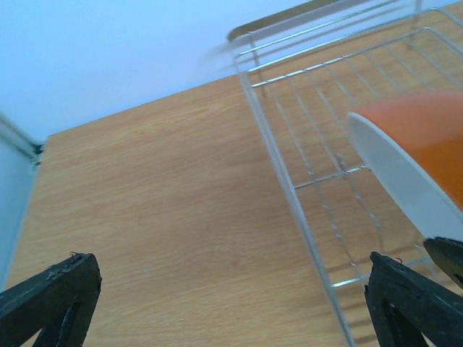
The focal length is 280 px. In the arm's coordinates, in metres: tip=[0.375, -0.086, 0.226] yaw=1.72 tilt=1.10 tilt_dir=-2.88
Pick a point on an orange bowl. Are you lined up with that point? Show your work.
Orange bowl: pixel (426, 145)
Going straight down, the gripper lands at: (282, 339)
Error right in the image ≈ 0.075 m
Error up in the image ≈ 0.041 m
Image right, in the arm's axes = (cos(yaw), sin(yaw)) = (cos(1.72), sin(1.72)) = (-0.149, 0.989)
Image up, in the arm's axes = (-sin(yaw), cos(yaw)) = (-0.989, -0.149)
Move = error right × image right + error up × image up = 0.075 × (-0.149, 0.989) + 0.041 × (-0.989, -0.149) = (-0.052, 0.068) m
Goal = tip + move = (0.375, -0.086) + (-0.052, 0.068) = (0.323, -0.018) m
Length of the move = √((-0.052)² + 0.068²) = 0.086 m
Lined up (within 0.02 m)? 0.086 ≥ 0.02, so no
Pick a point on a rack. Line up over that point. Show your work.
Rack: pixel (303, 145)
Going straight down, the gripper lands at: (282, 339)
Error right in the image ≈ 0.050 m
Error up in the image ≈ 0.225 m
Image right, in the arm's axes = (cos(yaw), sin(yaw)) = (cos(1.72), sin(1.72)) = (-0.149, 0.989)
Image up, in the arm's axes = (-sin(yaw), cos(yaw)) = (-0.989, -0.149)
Move = error right × image right + error up × image up = 0.050 × (-0.149, 0.989) + 0.225 × (-0.989, -0.149) = (-0.230, 0.016) m
Goal = tip + move = (0.375, -0.086) + (-0.230, 0.016) = (0.145, -0.070) m
Length of the move = √((-0.230)² + 0.016²) = 0.231 m
Lined up already (within 0.02 m)? 0.231 ≥ 0.02, so no
